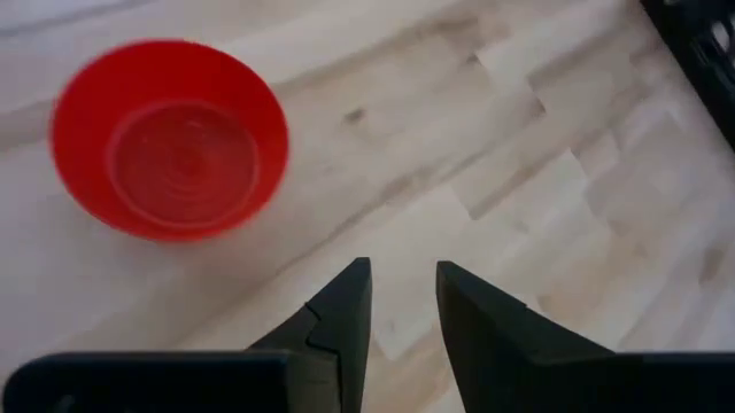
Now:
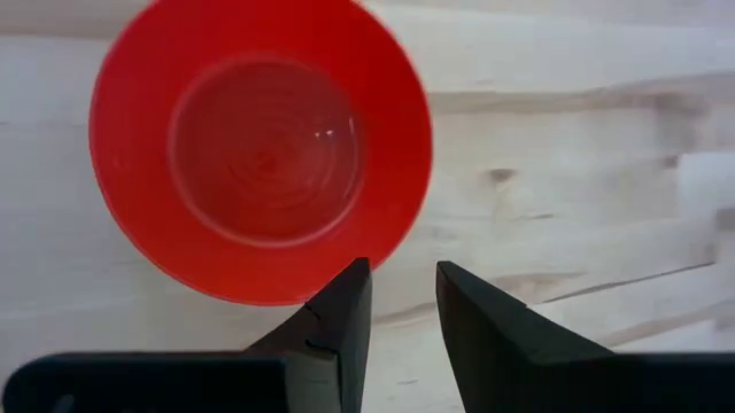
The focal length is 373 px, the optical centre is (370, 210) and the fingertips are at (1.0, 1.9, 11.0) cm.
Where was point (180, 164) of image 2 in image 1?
[125, 190]
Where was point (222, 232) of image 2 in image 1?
[176, 226]
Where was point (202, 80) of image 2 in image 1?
[121, 132]
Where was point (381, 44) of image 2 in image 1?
[230, 68]
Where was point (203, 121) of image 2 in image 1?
[130, 158]
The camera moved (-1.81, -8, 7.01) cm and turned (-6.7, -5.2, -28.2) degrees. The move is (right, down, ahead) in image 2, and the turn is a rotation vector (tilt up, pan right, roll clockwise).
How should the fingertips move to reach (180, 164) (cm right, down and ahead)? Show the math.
Match in image 1: (125, 190)
Lens distortion: small
Corrected for the turn = (125, 190) rotated by (6.7, 5.2, 28.2) degrees = (211, 46)
Parallax in y = 46 - 164 = -118 px
Pixels from centre = 46 - 210 = -164 px
Depth = (focal length · move down - pixels from centre · move ahead) / parallax = (373 · (-8) - (-164) · 7.01) / (-118) = (-2984 - (-1149.64)) / (-118) = -1834.36 / (-118) = 15.5 cm
Right of the camera = (x - centre x) · depth / focal length = (180 - 370) · 15.5 / 373 = -7.9 cm
Down from the camera = (y - centre y) · depth / focal length = (164 - 210) · 15.5 / 373 = -1.9 cm
From the fingertips = (right, down, depth) - fingertips = (-7.9, -1.9, 15.5) - (1.0, 1.9, 11.0) = (-8.9, -3.8, 4.5) cm
Between the fingers? no
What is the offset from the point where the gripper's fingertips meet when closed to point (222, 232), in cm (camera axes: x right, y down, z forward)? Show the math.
Match in image 1: (176, 226)
Lens distortion: small
Corrected for the turn = (176, 226) rotated by (6.7, 5.2, 28.2) degrees = (239, 101)
Parallax in y = 101 - 232 = -131 px
Pixels from centre = 101 - 210 = -109 px
Depth = (focal length · move down - pixels from centre · move ahead) / parallax = (373 · (-8) - (-109) · 7.01) / (-131) = (-2984 - (-764.09)) / (-131) = -2219.91 / (-131) = 16.9 cm
Right of the camera = (x - centre x) · depth / focal length = (222 - 370) · 16.9 / 373 = -6.7 cm
Down from the camera = (y - centre y) · depth / focal length = (232 - 210) · 16.9 / 373 = 1.0 cm
From the fingertips = (right, down, depth) - fingertips = (-6.7, 1.0, 16.9) - (1.0, 1.9, 11.0) = (-7.7, -0.9, 5.9) cm
Between the fingers? no
